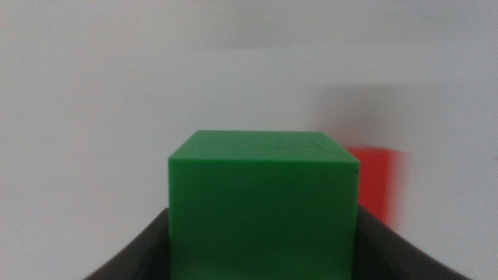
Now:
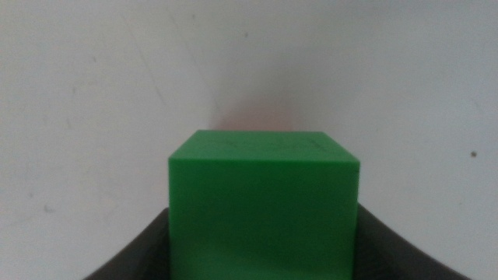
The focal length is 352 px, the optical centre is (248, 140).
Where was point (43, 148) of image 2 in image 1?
hidden
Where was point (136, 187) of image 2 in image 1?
hidden
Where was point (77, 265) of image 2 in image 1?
hidden
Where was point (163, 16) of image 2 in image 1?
[280, 58]
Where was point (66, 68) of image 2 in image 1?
[211, 96]
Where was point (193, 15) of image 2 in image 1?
[301, 57]
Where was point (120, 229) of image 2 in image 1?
hidden
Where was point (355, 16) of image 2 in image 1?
[419, 56]
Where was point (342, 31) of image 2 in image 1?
[410, 67]
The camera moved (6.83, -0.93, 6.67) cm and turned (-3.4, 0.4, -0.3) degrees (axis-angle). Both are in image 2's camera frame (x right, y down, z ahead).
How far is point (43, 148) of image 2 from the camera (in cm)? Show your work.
In image 1: hidden, so can't triangulate
Depth ≈ 19.2 cm
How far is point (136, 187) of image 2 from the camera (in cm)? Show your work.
In image 1: hidden, so can't triangulate
Depth ≈ 19.8 cm
